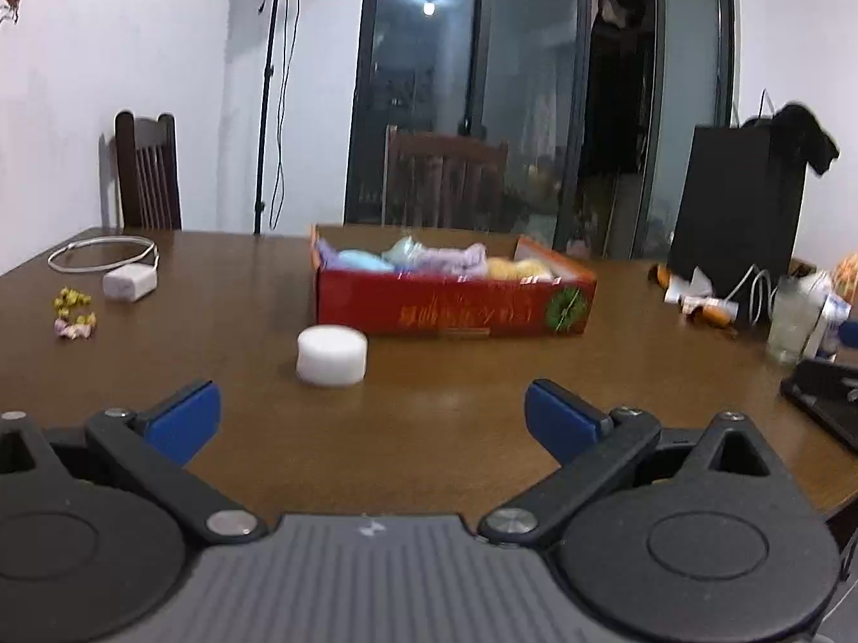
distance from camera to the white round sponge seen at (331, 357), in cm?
38.7 cm
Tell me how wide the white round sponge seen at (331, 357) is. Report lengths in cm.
5.8 cm
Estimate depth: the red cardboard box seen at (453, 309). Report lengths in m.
0.501 m
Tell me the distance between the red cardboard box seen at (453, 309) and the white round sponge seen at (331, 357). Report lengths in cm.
16.7 cm
